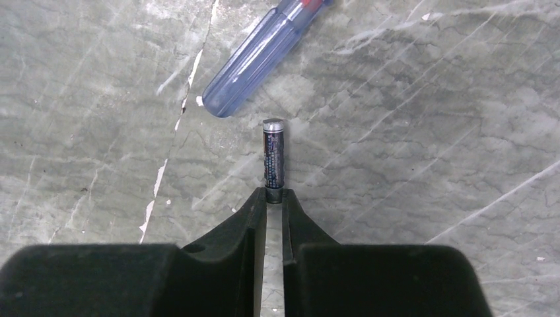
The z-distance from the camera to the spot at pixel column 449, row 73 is 13 cm.
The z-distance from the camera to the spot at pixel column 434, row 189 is 15 cm.
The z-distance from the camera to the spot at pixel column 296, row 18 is 11 cm.
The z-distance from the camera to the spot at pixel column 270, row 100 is 14 cm.
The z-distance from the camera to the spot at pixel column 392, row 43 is 12 cm.
